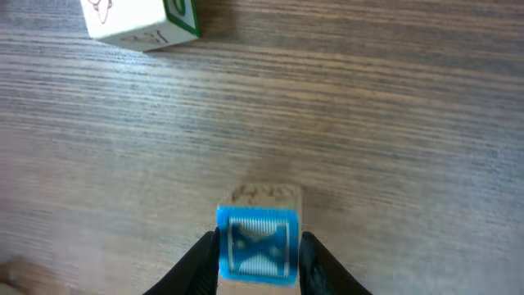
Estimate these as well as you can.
Q: Distance of the green-edged cube from the gripper fingertips?
(1) 0.259m
(2) 0.444m
(3) 0.151m
(4) 0.088m
A: 4
